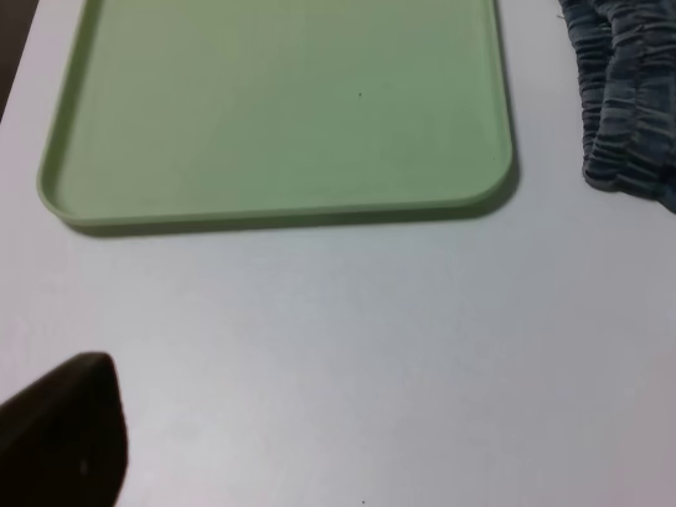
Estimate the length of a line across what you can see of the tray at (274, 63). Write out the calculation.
Real size ≈ 27.7 cm
Edges: (68, 70), (501, 70)
Size in pixels = 501 - 68 = 433 px
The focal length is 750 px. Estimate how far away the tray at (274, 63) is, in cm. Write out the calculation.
Distance = focal length · real size / size in pixels = 750 · 27.7 / 433 = 48.0 cm
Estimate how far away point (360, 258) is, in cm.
40.9
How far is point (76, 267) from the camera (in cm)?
41.8
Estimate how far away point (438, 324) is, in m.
0.381
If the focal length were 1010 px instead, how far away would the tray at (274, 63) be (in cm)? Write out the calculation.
Distance = focal length · real size / size in pixels = 1010 · 27.7 / 433 = 64.6 cm
